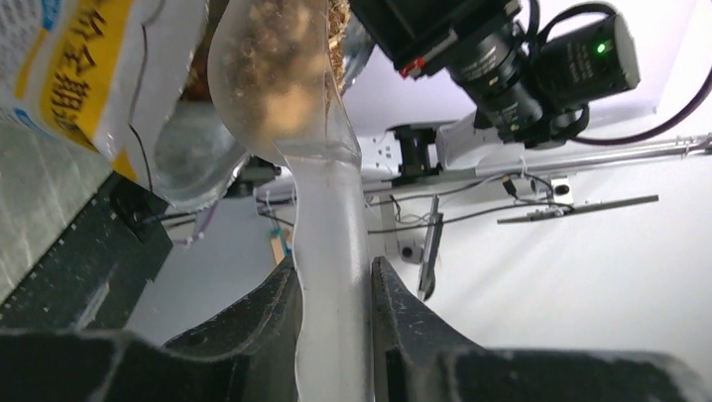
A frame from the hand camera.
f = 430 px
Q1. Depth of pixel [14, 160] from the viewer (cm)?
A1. 34.7 cm.

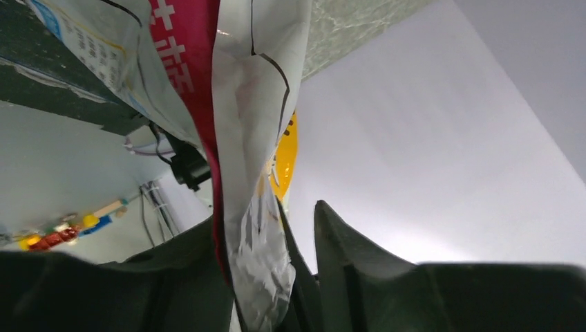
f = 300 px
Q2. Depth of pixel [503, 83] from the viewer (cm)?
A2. 79.4 cm.

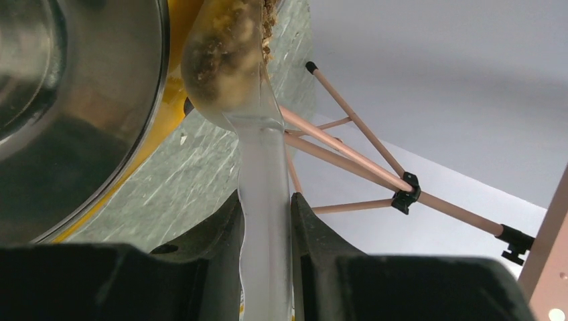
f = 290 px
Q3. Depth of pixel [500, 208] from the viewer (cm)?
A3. 98.5 cm.

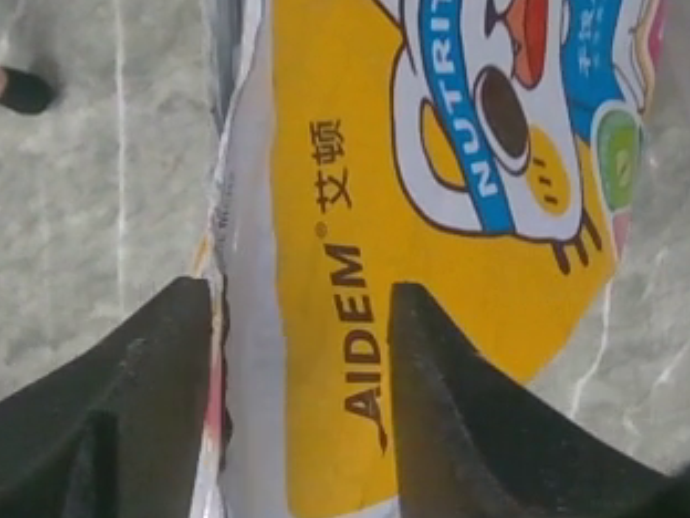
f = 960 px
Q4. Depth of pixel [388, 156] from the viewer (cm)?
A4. 18.7 cm.

